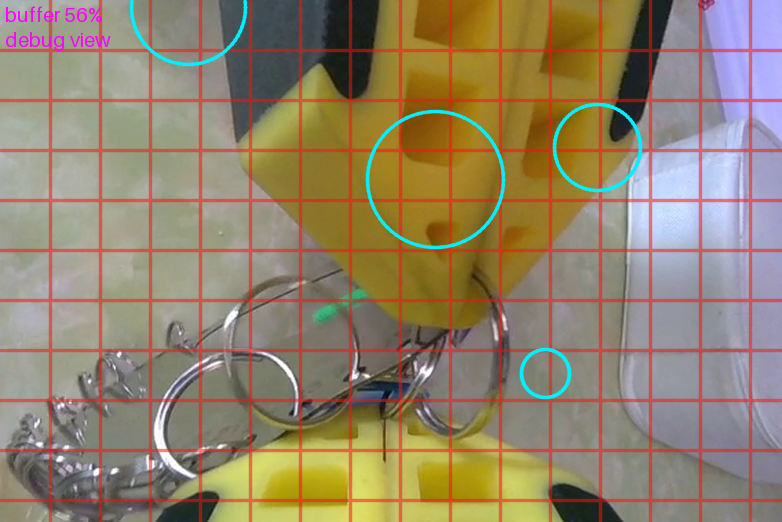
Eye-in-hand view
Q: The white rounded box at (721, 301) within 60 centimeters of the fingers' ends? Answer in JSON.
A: {"value": true}
